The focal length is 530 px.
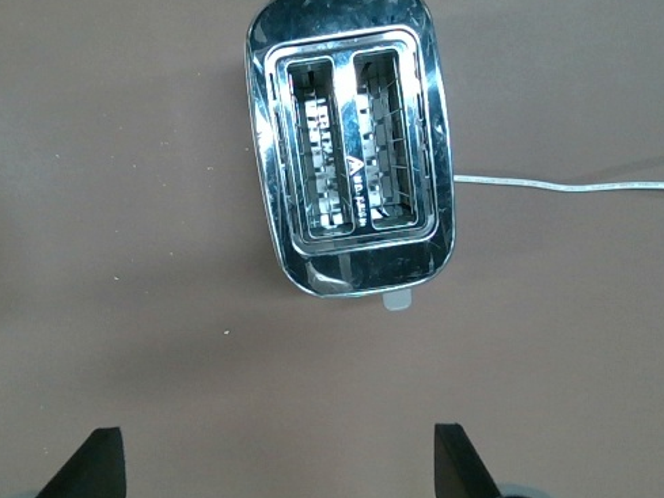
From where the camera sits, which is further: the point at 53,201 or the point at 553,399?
the point at 553,399

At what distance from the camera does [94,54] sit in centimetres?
57.5

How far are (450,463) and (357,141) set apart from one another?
31.9 centimetres

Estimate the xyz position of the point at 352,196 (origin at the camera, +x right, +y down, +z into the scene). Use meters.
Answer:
(0.016, -0.043, 0.428)

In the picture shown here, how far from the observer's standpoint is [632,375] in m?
0.651

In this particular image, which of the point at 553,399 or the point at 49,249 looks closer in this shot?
the point at 49,249

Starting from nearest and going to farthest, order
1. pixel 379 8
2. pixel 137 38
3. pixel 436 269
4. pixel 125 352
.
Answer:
1. pixel 379 8
2. pixel 436 269
3. pixel 137 38
4. pixel 125 352

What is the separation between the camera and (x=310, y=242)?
434mm

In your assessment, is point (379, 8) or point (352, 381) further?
point (352, 381)

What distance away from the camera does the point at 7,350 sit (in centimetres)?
62.5

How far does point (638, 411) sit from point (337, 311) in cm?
39.5

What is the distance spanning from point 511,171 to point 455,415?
304mm

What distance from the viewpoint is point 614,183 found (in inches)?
24.05

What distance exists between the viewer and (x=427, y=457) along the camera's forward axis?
2.181ft

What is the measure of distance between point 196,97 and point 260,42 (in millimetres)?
204

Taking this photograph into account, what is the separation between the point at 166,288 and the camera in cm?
62.0

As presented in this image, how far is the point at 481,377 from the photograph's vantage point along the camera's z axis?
64.8cm

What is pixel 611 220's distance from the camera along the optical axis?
61.8 cm

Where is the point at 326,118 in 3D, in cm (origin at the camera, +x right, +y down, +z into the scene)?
(-0.5, -10.8, 43.6)

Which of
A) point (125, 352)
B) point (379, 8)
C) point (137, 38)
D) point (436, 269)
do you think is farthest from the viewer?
point (125, 352)

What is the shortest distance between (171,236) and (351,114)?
295 millimetres

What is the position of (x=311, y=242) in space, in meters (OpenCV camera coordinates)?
(-0.017, -0.006, 0.434)

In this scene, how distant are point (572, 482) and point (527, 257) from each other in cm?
30.0
